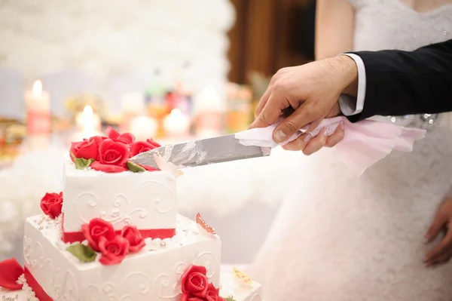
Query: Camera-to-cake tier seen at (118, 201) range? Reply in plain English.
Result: About 0.874 m.
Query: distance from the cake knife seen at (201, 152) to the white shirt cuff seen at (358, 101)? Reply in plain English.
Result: Somewhere around 0.248 m.
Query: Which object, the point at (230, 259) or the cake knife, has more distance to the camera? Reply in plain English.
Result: The point at (230, 259) is further away.
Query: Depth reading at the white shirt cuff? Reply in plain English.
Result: It's 0.950 m away.
